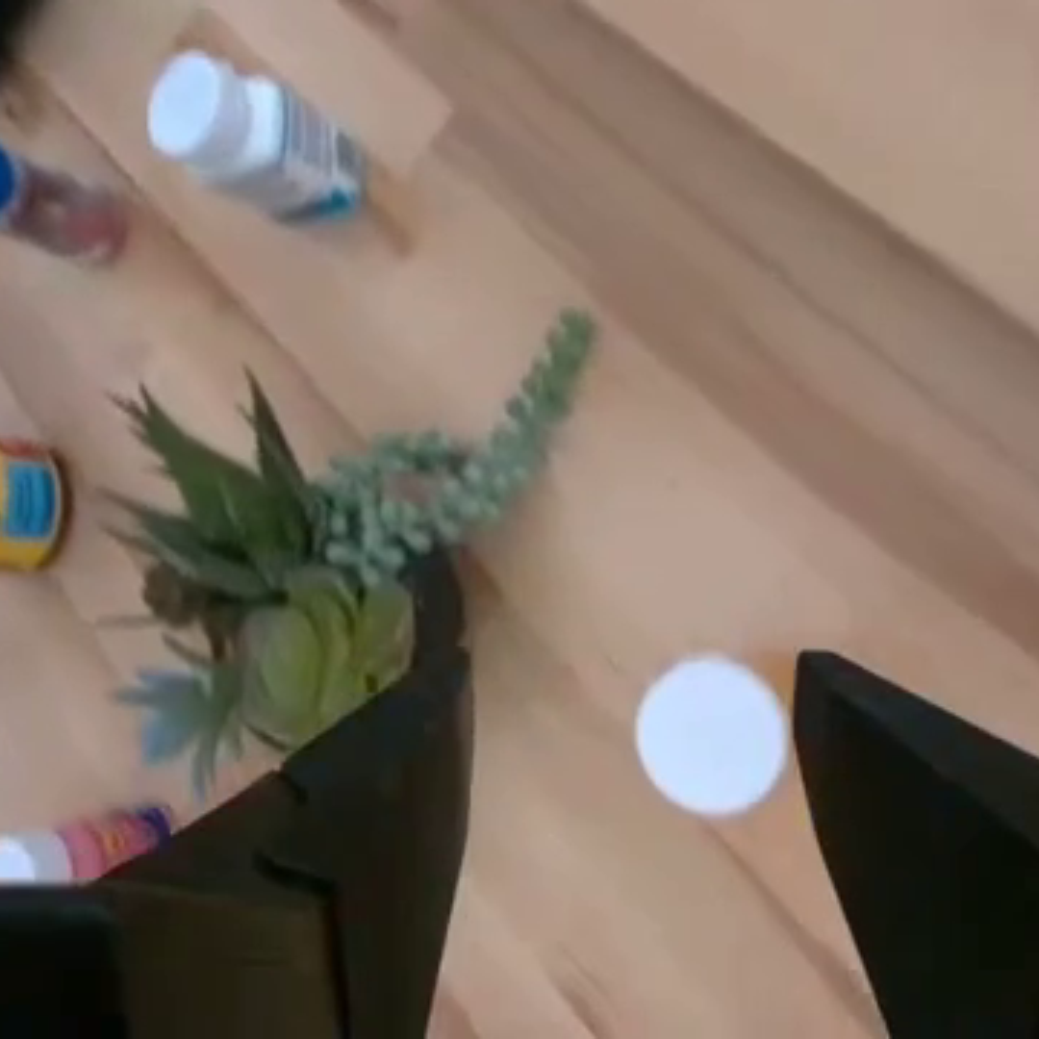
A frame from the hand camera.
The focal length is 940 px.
how wide the white-capped bottle at [232, 125] is? Measure in millimeters. Number only.
46
width check, the white cap at [714, 720] vs 19 mm: is it wider
Yes
Can you tell me whether the white-capped bottle at [232, 125] or the white cap at [714, 720] is closer to the camera?
white cap
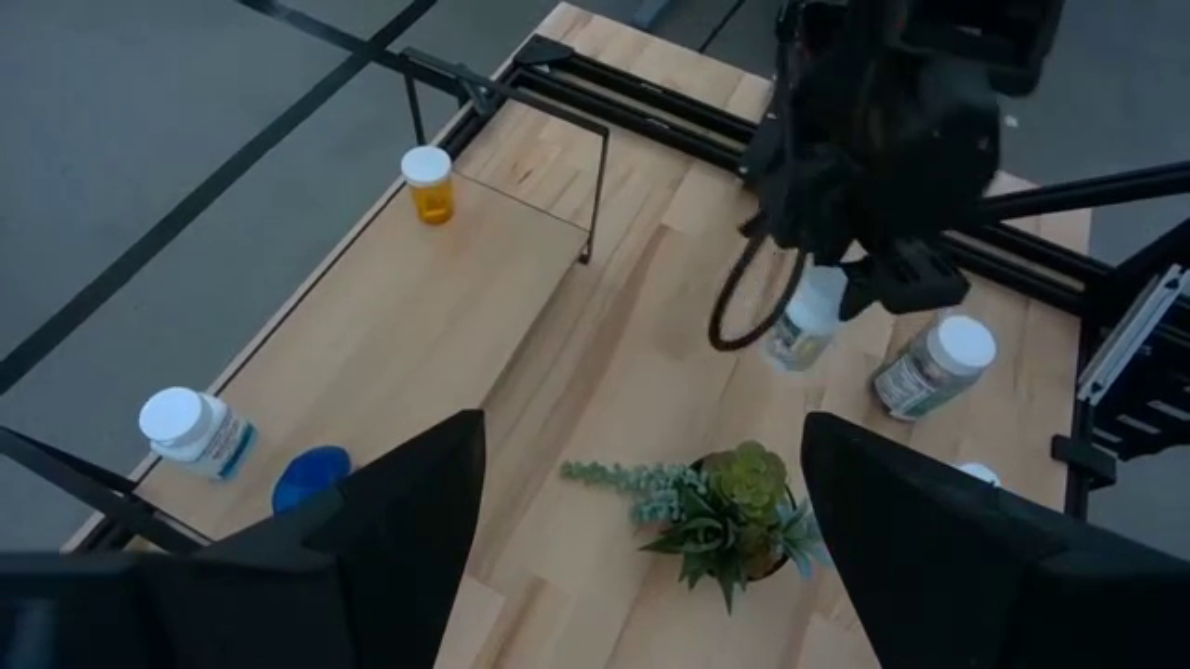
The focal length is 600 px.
Can you tell me whether the white-capped bottle at [192, 426] or the white cap at [428, 160] is closer to the camera?
white-capped bottle
